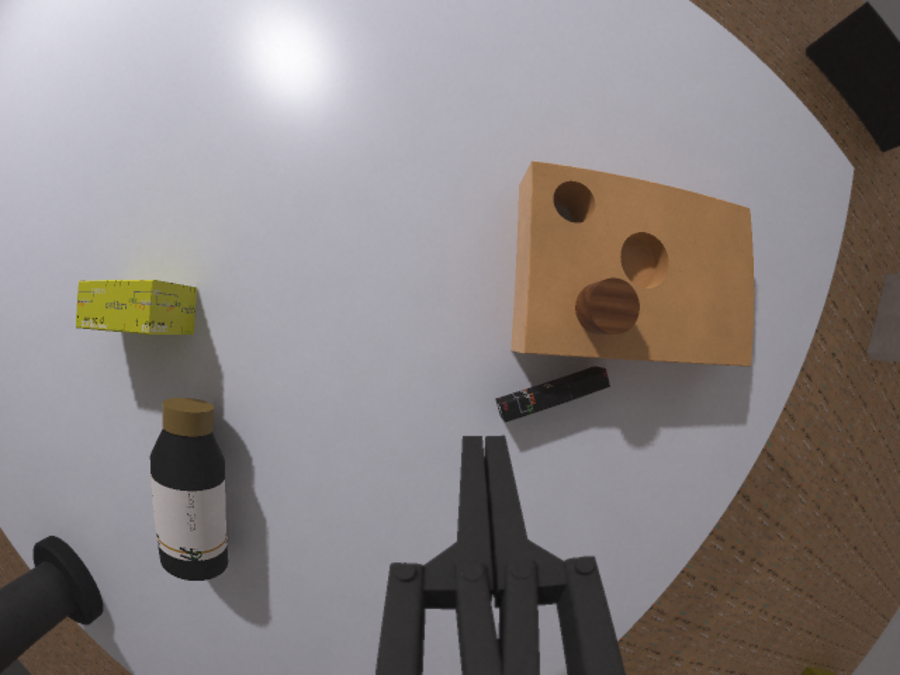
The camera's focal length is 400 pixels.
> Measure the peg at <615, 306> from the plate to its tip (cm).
roughly 1.8 cm
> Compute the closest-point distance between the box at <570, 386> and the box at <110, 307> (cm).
roughly 17.9 cm
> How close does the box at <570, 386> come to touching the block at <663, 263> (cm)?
roughly 0.6 cm
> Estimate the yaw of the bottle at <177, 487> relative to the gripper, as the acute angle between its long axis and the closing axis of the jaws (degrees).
roughly 81 deg
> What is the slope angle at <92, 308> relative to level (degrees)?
roughly 0 deg
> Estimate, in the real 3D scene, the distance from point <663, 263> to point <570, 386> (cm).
roughly 7.9 cm
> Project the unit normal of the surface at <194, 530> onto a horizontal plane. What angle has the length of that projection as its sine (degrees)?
roughly 41 deg
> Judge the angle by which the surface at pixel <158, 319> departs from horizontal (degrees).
roughly 89 deg
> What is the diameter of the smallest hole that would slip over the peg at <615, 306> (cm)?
roughly 2.4 cm
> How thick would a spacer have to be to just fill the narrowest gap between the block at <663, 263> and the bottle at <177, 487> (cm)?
roughly 16.2 cm
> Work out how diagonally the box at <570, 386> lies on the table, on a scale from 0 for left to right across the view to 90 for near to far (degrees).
roughly 17 deg
